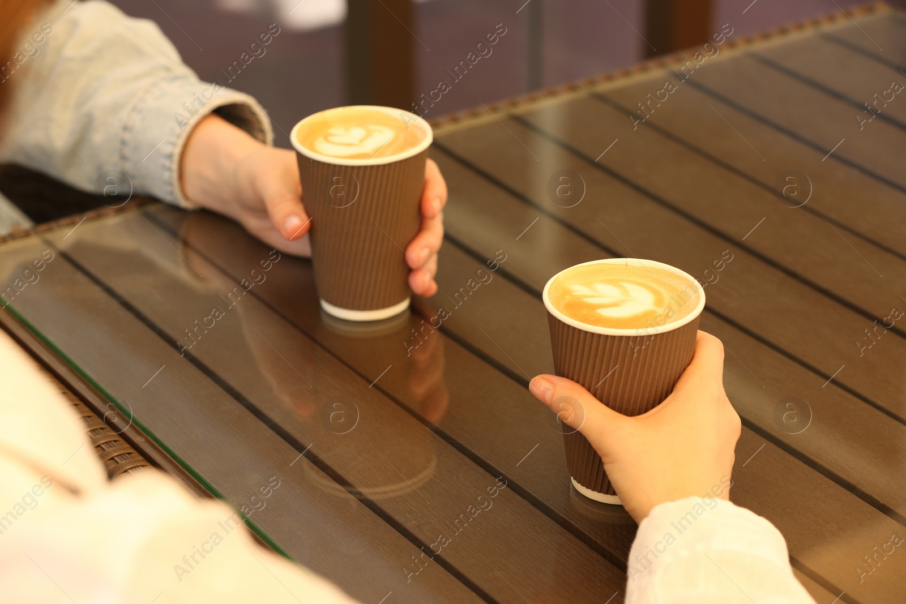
<question>wondering how long the paper coffee cup located at (620, 367) is
(Unit: centimetres)</question>
<answer>About 11.5 centimetres</answer>
<question>Estimate how far from the lens the paper coffee cup located at (620, 367) is. (Unit: centimetres)</question>
<answer>About 70.8 centimetres</answer>
